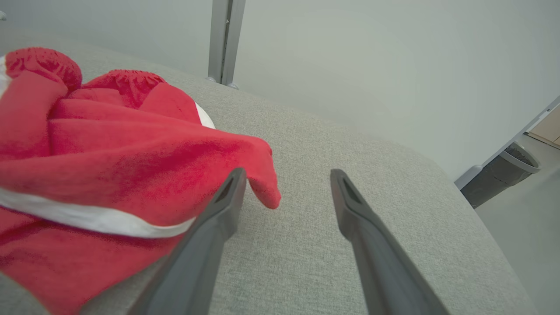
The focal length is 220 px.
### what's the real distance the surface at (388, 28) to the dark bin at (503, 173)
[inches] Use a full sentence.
The distance of the surface at (388, 28) from the dark bin at (503, 173) is about 29.4 inches.

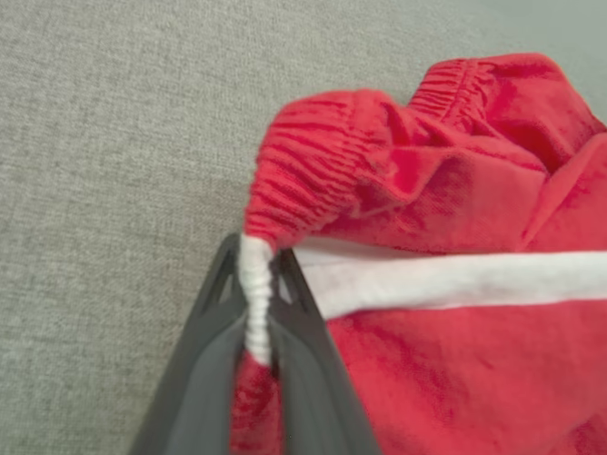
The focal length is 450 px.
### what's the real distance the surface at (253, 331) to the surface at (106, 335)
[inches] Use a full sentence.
The distance of the surface at (253, 331) from the surface at (106, 335) is about 1.6 inches.

